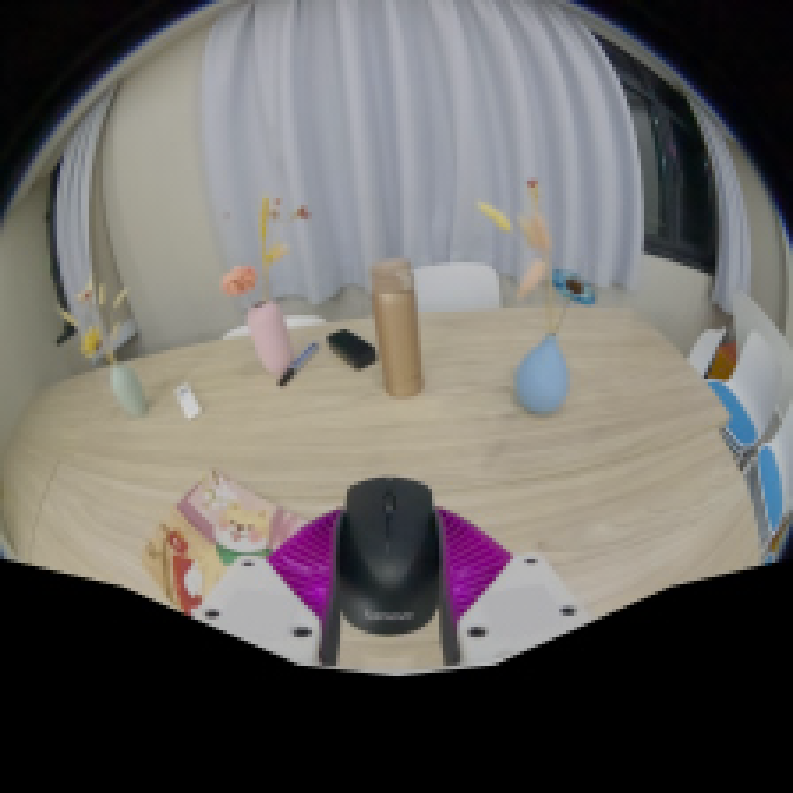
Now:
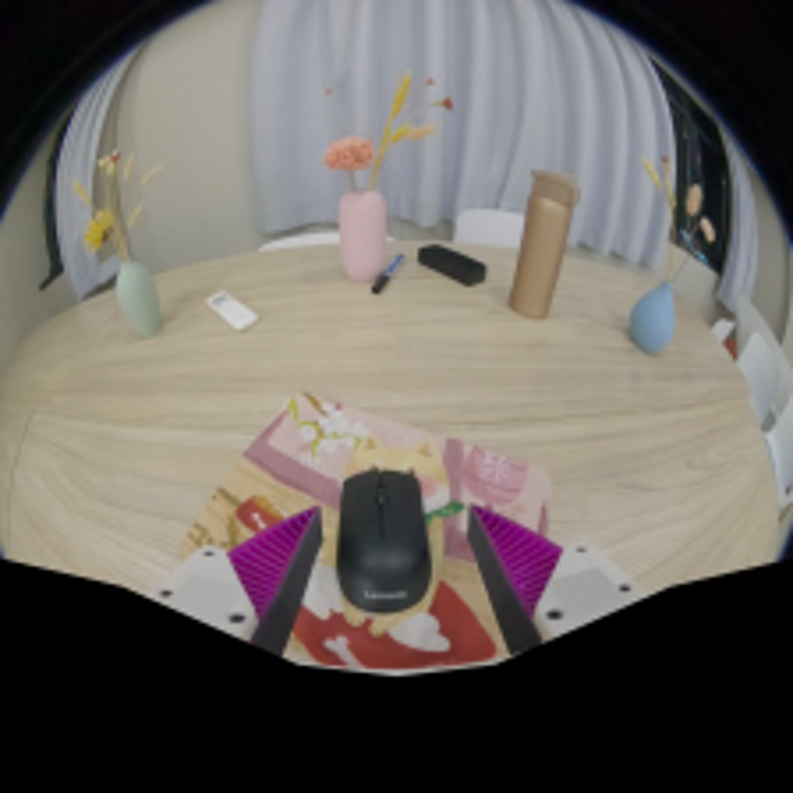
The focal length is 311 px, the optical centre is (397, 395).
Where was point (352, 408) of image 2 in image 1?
[233, 482]
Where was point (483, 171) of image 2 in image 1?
[425, 227]
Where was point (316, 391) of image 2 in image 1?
[219, 468]
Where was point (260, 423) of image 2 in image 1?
[187, 487]
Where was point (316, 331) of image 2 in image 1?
[232, 422]
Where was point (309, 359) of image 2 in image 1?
[222, 445]
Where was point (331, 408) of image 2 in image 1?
[222, 481]
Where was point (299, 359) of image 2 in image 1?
[216, 445]
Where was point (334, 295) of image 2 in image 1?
[254, 388]
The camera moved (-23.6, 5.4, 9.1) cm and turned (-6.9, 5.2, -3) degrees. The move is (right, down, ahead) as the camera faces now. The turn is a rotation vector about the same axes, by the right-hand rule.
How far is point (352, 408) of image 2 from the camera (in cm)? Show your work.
In image 1: (233, 482)
Lens distortion: too large to triangulate
Depth by eye ~ 28.9 cm
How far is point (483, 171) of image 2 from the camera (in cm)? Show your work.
In image 1: (425, 227)
Lens distortion: too large to triangulate
Depth by eye ~ 79.1 cm
